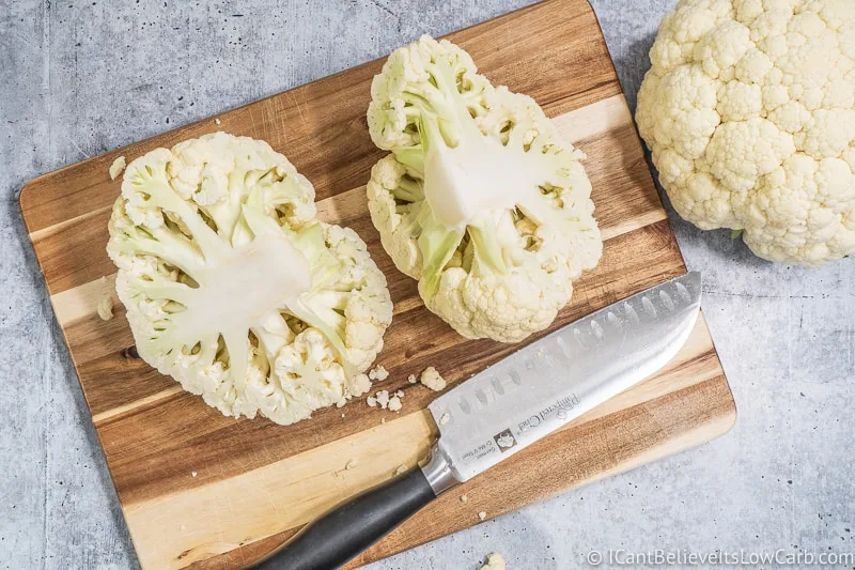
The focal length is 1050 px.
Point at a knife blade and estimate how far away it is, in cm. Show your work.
Position in the image: (563, 375)
Endpoints: (437, 450), (700, 294)
Size in pixels = √((700 - 437)² + (450 - 294)²) = 306 px
Physical size ≈ 17.8 cm
Distance from the camera = focal length · physical size / size in pixels = 1050 · 17.8 / 306 = 61.1 cm
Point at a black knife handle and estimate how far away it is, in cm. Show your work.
Position in the image: (353, 525)
Endpoints: (259, 568), (430, 484)
Size in pixels = √((430 - 259)² + (568 - 484)²) = 191 px
Physical size ≈ 10.6 cm
Distance from the camera = focal length · physical size / size in pixels = 1050 · 10.6 / 191 = 58.3 cm
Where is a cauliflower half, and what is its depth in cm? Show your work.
Position in the image: (477, 195)
Endpoints: (404, 47), (541, 329)
Size in pixels = √((541 - 404)² + (329 - 47)²) = 314 px
Physical size ≈ 17.4 cm
Distance from the camera = focal length · physical size / size in pixels = 1050 · 17.4 / 314 = 58.2 cm
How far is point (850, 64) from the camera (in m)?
0.573
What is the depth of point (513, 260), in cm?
57.1
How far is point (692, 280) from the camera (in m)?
0.616
